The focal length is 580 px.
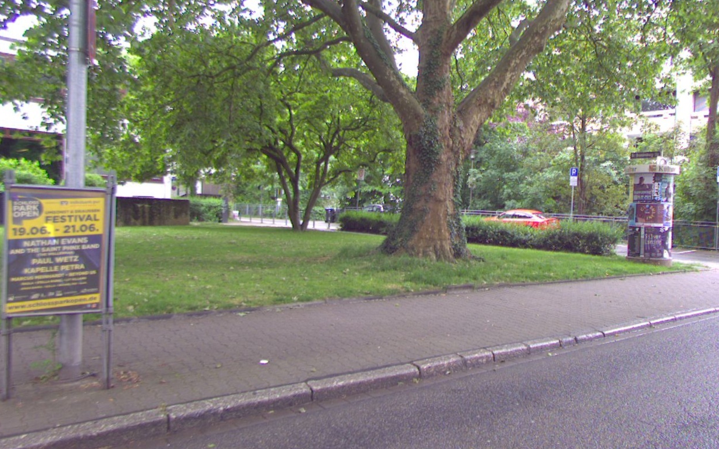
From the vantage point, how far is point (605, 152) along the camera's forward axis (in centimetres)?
3350

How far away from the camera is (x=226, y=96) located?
18.4 m

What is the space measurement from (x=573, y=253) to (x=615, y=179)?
20726 millimetres

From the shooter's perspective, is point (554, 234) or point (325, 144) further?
point (325, 144)

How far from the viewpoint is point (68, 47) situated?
4.80 m

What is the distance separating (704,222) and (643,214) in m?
11.8

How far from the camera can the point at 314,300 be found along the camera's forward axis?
8.40 meters

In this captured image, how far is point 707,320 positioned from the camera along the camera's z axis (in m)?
8.38

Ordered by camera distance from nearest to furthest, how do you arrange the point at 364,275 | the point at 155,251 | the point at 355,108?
the point at 364,275, the point at 155,251, the point at 355,108

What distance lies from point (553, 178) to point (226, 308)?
26325 mm

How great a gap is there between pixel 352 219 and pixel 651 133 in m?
21.1

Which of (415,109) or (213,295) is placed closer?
(213,295)

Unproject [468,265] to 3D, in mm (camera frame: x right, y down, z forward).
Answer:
(2254, 821, 11705)

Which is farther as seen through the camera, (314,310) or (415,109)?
(415,109)

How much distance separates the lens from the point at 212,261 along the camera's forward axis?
12145 millimetres

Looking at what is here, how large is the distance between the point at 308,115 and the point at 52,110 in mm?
12418

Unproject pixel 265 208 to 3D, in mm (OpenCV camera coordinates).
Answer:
(-8206, -1393, 51979)

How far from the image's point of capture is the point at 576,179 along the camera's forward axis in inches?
1106

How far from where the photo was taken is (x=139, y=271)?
1032 cm

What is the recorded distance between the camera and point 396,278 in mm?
10050

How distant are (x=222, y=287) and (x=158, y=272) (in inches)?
78.9

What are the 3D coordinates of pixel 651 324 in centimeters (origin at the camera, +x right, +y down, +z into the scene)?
(425, 142, 803)

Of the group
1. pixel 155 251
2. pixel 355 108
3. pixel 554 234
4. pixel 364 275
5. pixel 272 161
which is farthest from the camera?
pixel 272 161
